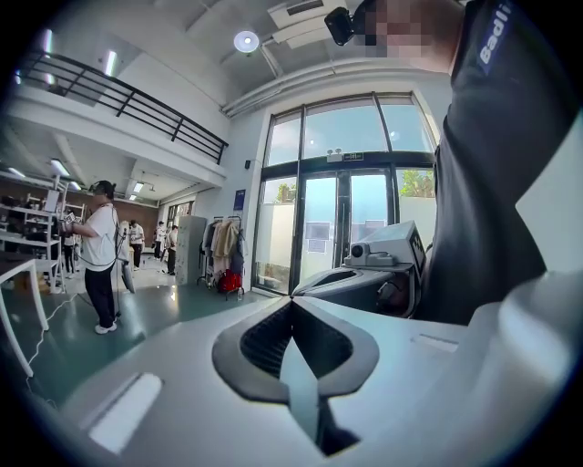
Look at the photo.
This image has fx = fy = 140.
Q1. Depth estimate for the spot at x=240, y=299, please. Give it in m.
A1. 2.01m

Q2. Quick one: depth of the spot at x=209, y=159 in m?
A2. 2.58m

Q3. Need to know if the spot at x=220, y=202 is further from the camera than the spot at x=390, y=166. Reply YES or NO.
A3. YES

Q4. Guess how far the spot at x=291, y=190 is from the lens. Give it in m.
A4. 2.36m

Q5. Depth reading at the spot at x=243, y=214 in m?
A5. 2.38m

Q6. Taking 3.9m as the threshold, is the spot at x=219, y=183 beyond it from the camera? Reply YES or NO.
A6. NO

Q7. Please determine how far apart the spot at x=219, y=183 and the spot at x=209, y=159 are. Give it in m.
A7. 0.63m

